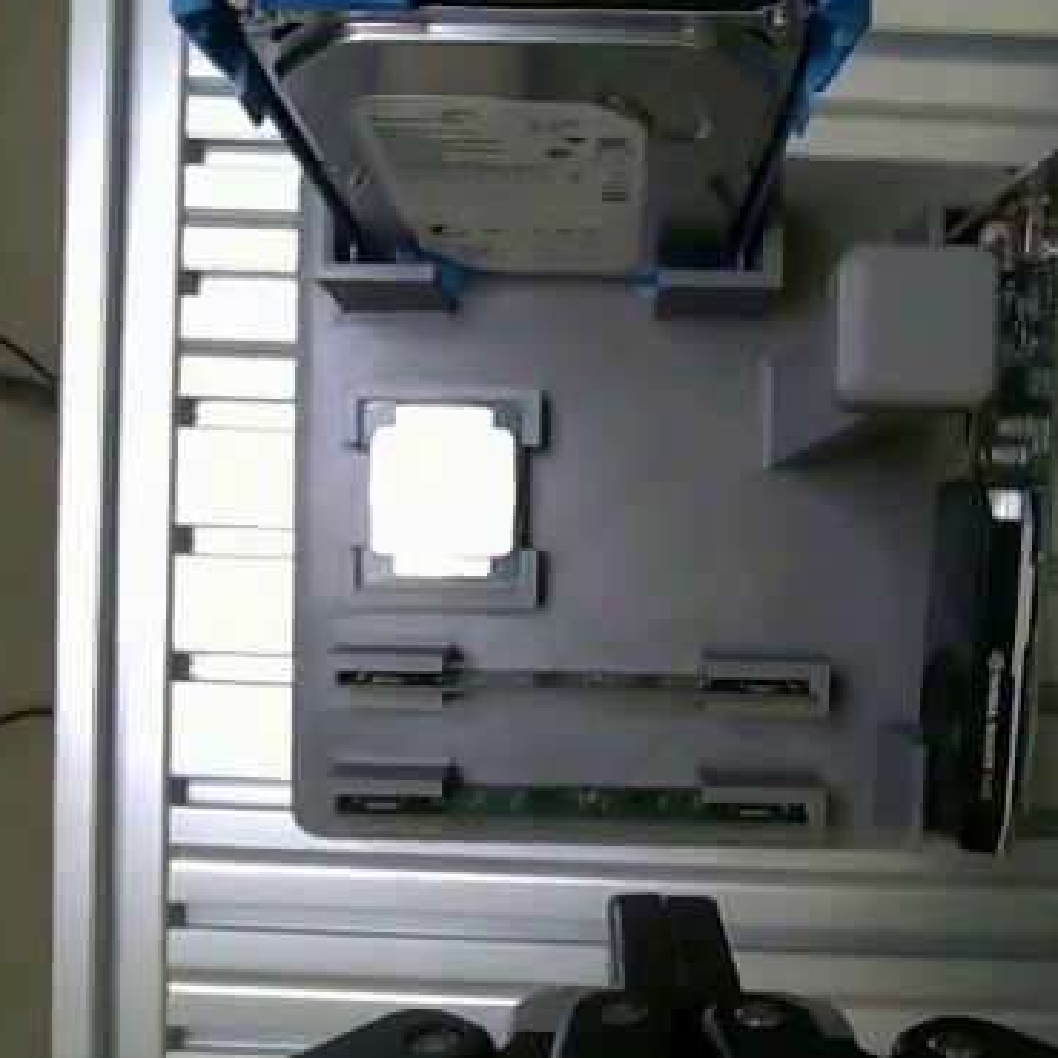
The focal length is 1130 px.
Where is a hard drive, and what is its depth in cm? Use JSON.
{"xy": [574, 101], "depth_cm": 21.6}
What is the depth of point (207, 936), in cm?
35.9
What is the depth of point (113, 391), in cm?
35.4
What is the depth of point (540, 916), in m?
0.35
